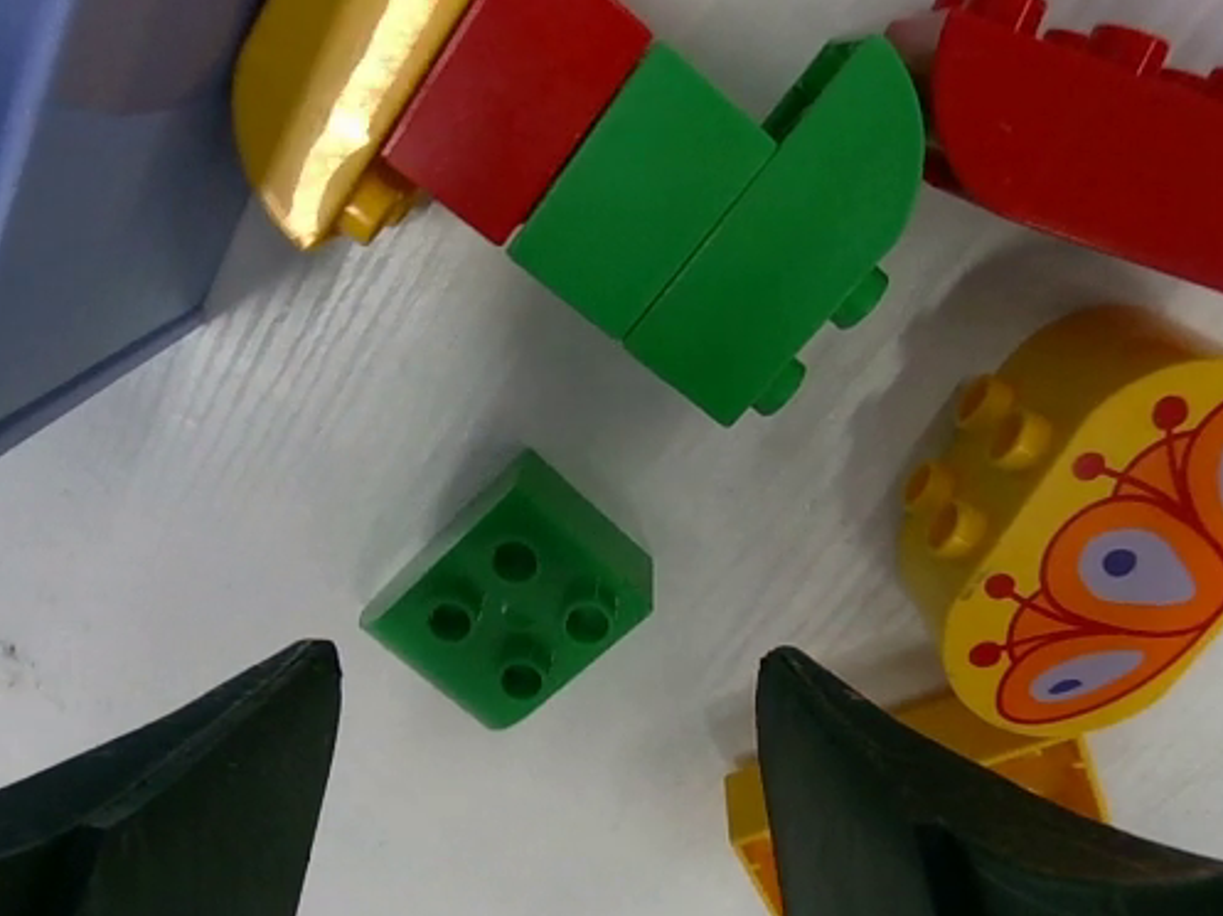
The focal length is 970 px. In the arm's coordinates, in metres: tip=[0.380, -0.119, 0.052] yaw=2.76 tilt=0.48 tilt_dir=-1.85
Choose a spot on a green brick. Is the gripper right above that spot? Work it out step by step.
Green brick: at (532, 584)
Where the gripper would land: (547, 631)
Offset right in the picture ≈ -0.002 m
Offset up in the picture ≈ 0.009 m
Picture right, in the arm's axes = (cos(yaw), sin(yaw)) = (cos(2.76), sin(2.76)) = (-0.928, 0.372)
Picture up, in the arm's axes = (-sin(yaw), cos(yaw)) = (-0.372, -0.928)
Move = offset right · picture right + offset up · picture up = -0.002 · (-0.928, 0.372) + 0.009 · (-0.372, -0.928) = (-0.001, -0.009) m
Goal = tip + move = (0.380, -0.119) + (-0.001, -0.009) = (0.379, -0.128) m
Distance to move = √((-0.001)² + (-0.009)²) = 0.009 m
Lined up (within 0.02 m)? 0.009 < 0.02, so yes
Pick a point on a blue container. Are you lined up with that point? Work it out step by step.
Blue container: at (25, 190)
Where the gripper would land: (547, 631)
Offset right in the picture ≈ -0.043 m
Offset up in the picture ≈ 0.071 m
Picture right, in the arm's axes = (cos(yaw), sin(yaw)) = (cos(2.76), sin(2.76)) = (-0.928, 0.372)
Picture up, in the arm's axes = (-sin(yaw), cos(yaw)) = (-0.372, -0.928)
Move = offset right · picture right + offset up · picture up = -0.043 · (-0.928, 0.372) + 0.071 · (-0.372, -0.928) = (0.013, -0.082) m
Goal = tip + move = (0.380, -0.119) + (0.013, -0.082) = (0.393, -0.201) m
Distance to move = √(0.013² + (-0.082)²) = 0.083 m
Lined up (within 0.02 m)? 0.083 ≥ 0.02, so no
